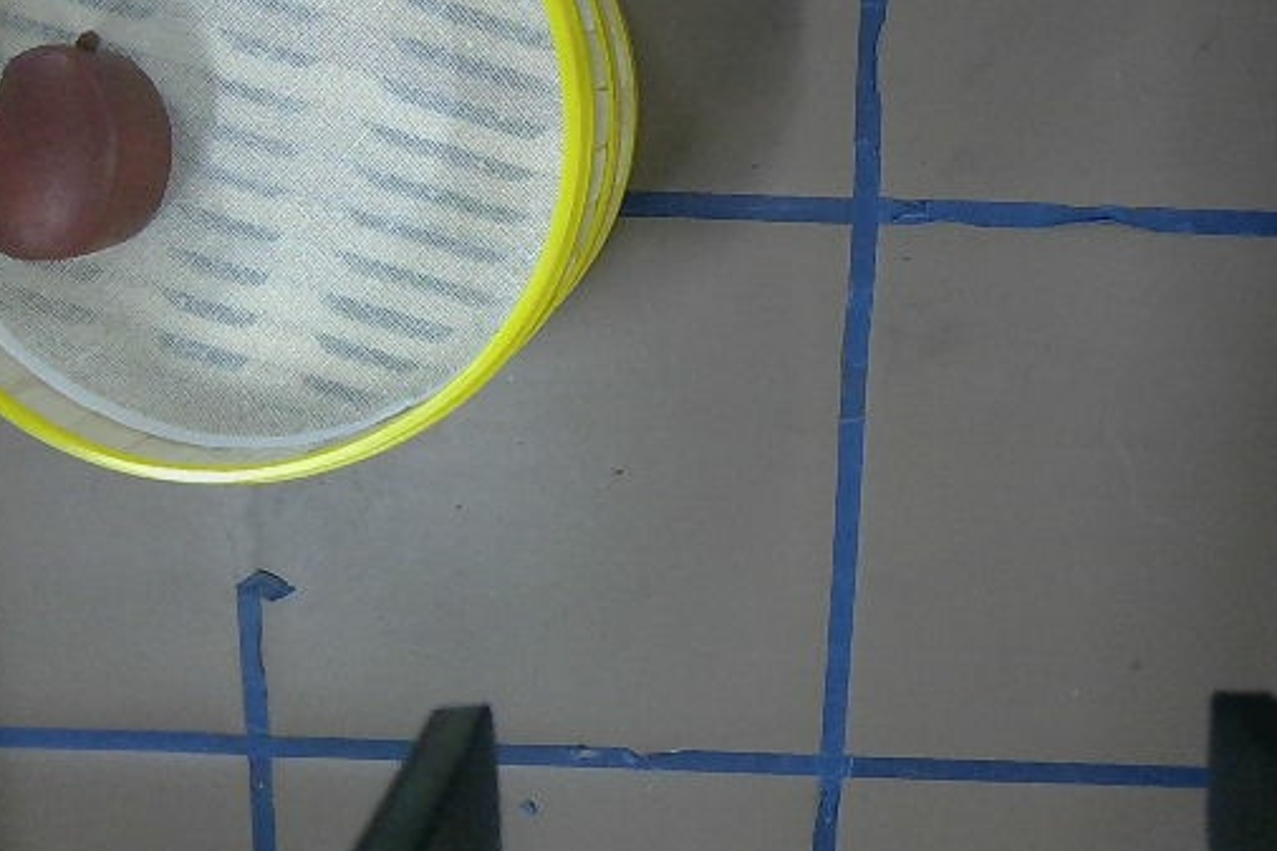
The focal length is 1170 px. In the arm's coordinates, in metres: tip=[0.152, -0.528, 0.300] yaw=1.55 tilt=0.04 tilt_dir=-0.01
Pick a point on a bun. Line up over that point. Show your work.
Bun: at (69, 152)
Going straight down, the gripper lands at: (793, 339)
Offset right in the image ~ -0.203 m
Offset up in the image ~ 0.080 m
Image right, in the arm's axes = (cos(yaw), sin(yaw)) = (cos(1.55), sin(1.55)) = (0.021, 1.000)
Image up, in the arm's axes = (-sin(yaw), cos(yaw)) = (-1.000, 0.021)
Move = offset right * image right + offset up * image up = -0.203 * (0.021, 1.000) + 0.080 * (-1.000, 0.021) = (-0.084, -0.201) m
Target = tip + move = (0.152, -0.528) + (-0.084, -0.201) = (0.068, -0.729) m
Distance to move = sqrt((-0.084)**2 + (-0.201)**2) = 0.218 m
Lined up already (within 0.02 m)? 0.218 >= 0.02, so no
